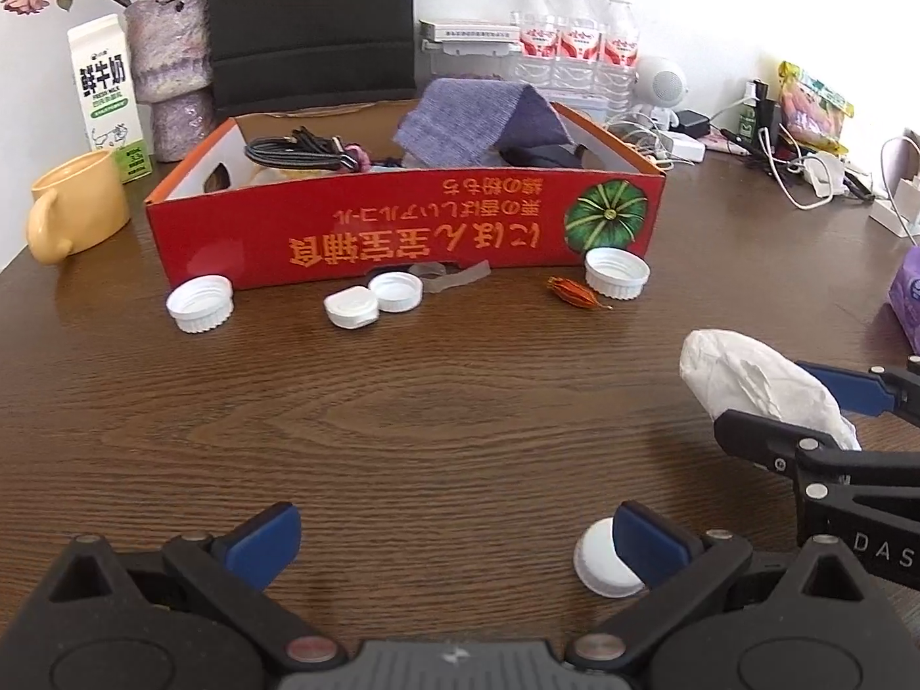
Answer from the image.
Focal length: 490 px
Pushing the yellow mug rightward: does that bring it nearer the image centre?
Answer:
yes
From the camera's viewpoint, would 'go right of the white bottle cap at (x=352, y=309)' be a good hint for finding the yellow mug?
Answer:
no
